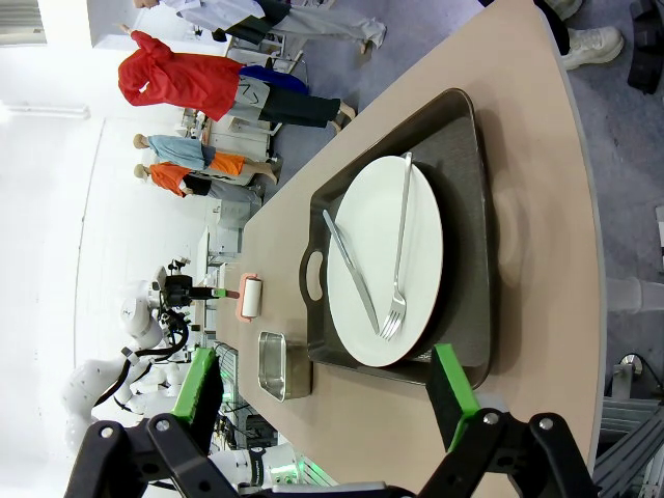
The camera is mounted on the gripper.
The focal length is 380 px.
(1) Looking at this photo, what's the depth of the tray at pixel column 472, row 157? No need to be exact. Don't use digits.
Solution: thirty-five centimetres
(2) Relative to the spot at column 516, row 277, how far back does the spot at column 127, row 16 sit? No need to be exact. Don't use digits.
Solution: two hundred thirty-four centimetres
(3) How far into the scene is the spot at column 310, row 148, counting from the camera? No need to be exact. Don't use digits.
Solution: three hundred twenty-four centimetres
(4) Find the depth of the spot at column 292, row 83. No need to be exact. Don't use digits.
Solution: two hundred seventy-three centimetres
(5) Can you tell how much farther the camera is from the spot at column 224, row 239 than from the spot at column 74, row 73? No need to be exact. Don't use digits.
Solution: one hundred seventy-eight centimetres
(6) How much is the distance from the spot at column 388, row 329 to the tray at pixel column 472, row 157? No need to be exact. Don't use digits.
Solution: twenty-two centimetres
